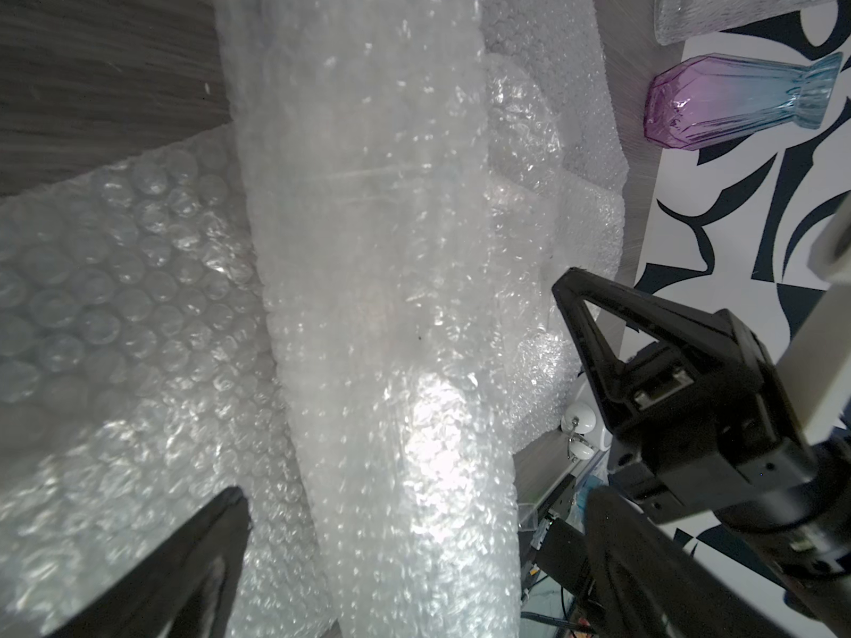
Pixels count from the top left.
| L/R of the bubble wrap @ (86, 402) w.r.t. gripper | left |
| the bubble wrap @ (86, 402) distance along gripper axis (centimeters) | 2.4 |
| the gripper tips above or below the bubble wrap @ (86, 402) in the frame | below |
